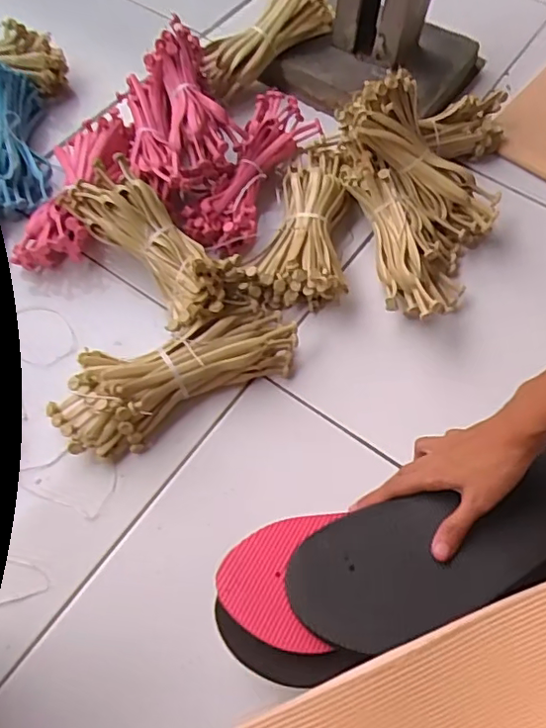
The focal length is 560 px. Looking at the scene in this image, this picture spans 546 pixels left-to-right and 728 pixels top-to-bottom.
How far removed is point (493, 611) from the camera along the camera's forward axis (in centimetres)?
35.7

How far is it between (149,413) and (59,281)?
0.775 ft

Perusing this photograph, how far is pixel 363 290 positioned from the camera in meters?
0.62

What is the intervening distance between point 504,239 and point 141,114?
0.45 meters

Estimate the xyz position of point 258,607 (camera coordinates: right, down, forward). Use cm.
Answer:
(-1.1, 18.1, 41.7)

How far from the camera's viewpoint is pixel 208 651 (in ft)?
1.58

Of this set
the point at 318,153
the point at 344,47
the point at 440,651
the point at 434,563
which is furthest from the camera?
the point at 344,47

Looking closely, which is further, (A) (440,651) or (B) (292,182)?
(B) (292,182)

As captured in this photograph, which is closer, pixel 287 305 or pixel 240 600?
pixel 240 600

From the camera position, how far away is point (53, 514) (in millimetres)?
513

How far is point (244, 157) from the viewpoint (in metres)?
0.65

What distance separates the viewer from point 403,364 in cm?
61.7

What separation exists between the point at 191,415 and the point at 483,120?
50.7 cm

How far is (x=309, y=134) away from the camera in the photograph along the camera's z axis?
0.65 m

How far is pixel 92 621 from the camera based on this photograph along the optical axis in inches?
18.77

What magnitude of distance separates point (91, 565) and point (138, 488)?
0.252 feet

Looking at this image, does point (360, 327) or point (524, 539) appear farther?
point (360, 327)

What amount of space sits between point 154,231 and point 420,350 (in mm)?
310

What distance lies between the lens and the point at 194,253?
0.57 meters

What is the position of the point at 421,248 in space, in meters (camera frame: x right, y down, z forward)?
(0.160, -0.124, 0.604)

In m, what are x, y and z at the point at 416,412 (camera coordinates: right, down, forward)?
(0.161, 0.055, 0.630)

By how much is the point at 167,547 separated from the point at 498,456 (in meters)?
0.29

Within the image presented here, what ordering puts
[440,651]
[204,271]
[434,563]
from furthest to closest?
[204,271], [434,563], [440,651]
